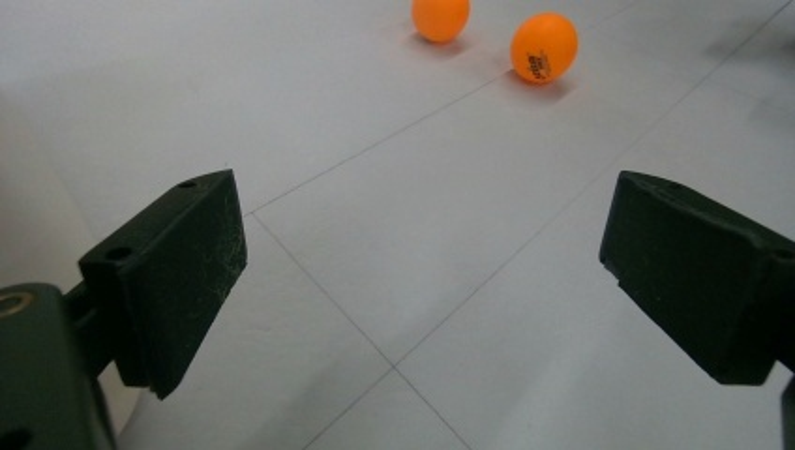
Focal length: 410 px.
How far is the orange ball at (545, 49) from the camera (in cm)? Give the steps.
Real size ≈ 3.7 cm
Endpoints: (521, 25), (565, 69)
Size in pixels = sqrt((565 - 521)^2 + (69 - 25)^2) = 62 px
Depth = focal length * real size / size in pixels = 410 * 3.7 / 62 = 24.5 cm
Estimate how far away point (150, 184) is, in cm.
18.5
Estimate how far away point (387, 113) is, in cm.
23.2
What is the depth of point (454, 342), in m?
0.148
